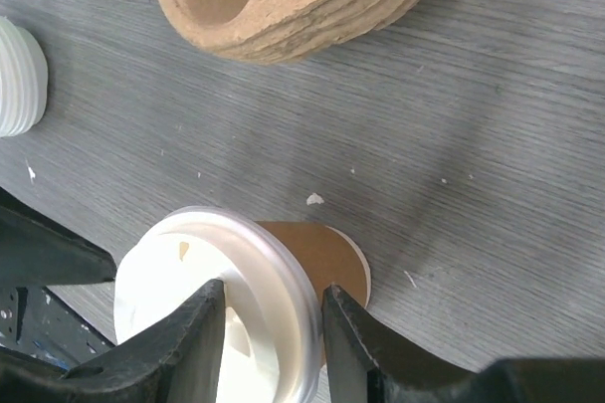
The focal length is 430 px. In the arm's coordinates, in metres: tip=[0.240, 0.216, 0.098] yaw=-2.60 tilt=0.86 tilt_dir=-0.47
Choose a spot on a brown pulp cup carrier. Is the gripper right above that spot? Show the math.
Brown pulp cup carrier: at (260, 29)
Spot straight below the gripper: (273, 291)
Gap right in the image ≈ -0.006 m
Gap up in the image ≈ 0.087 m
Image right, in the arm's axes = (cos(yaw), sin(yaw)) = (cos(-2.60), sin(-2.60)) = (-0.857, -0.516)
Image up, in the arm's axes = (-sin(yaw), cos(yaw)) = (0.516, -0.857)
Move = gap right × image right + gap up × image up = -0.006 × (-0.857, -0.516) + 0.087 × (0.516, -0.857) = (0.050, -0.071) m
Goal = tip + move = (0.240, 0.216) + (0.050, -0.071) = (0.290, 0.145) m
Length of the move = √(0.050² + (-0.071)²) = 0.087 m
Lined up (within 0.02 m)? 0.087 ≥ 0.02, so no
